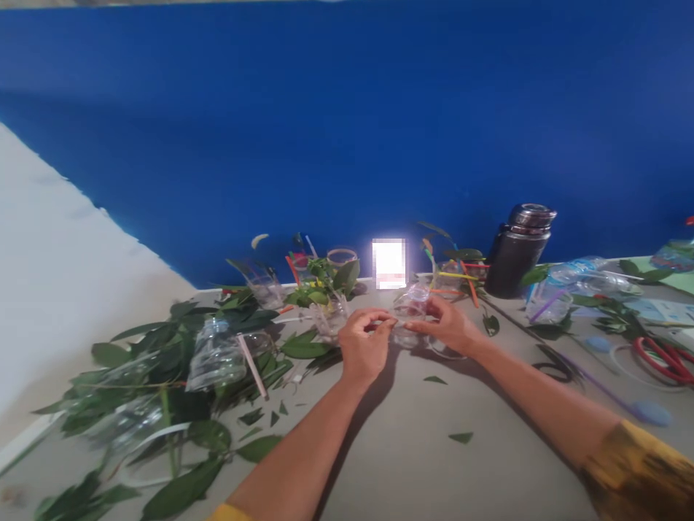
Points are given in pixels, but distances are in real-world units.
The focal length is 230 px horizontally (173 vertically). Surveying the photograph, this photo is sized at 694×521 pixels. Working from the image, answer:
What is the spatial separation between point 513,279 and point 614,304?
0.700 ft

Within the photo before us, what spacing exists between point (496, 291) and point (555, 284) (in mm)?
162

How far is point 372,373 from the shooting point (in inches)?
11.87

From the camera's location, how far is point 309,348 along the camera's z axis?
44.3 centimetres

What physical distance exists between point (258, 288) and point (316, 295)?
28.6cm

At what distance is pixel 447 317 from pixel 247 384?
343 mm

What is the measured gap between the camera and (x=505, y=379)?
265 mm

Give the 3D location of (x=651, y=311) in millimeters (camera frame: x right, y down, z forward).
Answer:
(619, 141, 362)

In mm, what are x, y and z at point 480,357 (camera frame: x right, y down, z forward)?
(185, 180, 291)

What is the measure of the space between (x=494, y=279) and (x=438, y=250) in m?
0.164

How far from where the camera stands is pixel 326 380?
38.1cm

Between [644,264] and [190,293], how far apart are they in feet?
3.831

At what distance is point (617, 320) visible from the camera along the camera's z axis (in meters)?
0.352

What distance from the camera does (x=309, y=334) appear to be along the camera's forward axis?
1.547 ft

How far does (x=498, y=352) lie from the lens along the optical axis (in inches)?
10.92

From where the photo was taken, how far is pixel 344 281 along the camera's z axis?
0.404 m

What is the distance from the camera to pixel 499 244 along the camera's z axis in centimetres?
40.2

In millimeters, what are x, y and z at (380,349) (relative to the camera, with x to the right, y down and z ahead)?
(47, 163, 315)
